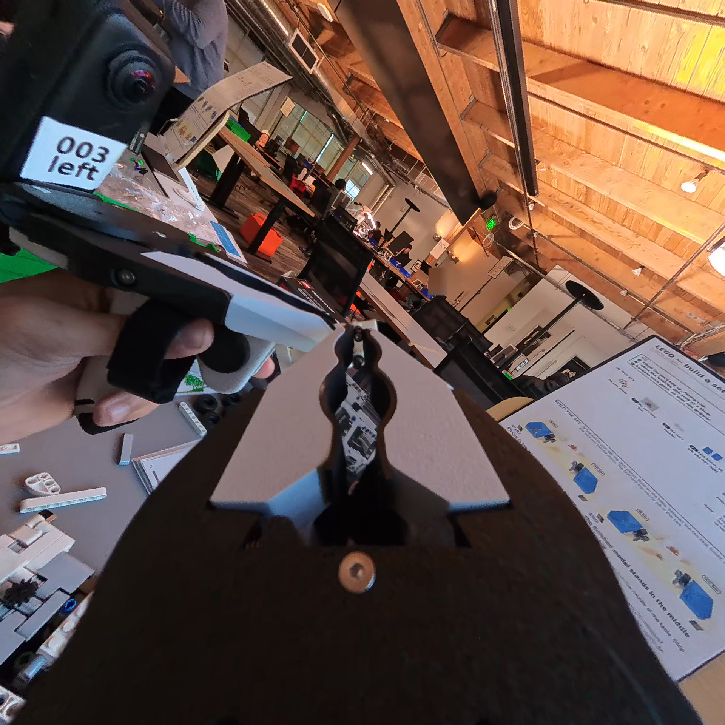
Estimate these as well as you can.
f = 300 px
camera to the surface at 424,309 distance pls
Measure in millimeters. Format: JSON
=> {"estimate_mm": 3170}
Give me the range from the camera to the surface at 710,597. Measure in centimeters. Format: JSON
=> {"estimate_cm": 30.9}
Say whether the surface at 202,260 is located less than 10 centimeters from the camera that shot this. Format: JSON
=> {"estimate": false}
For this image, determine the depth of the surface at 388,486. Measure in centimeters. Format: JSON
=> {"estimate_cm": 7.1}
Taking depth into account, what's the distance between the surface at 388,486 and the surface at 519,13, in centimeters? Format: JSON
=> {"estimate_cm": 483.3}
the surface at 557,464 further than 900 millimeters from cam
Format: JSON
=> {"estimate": false}
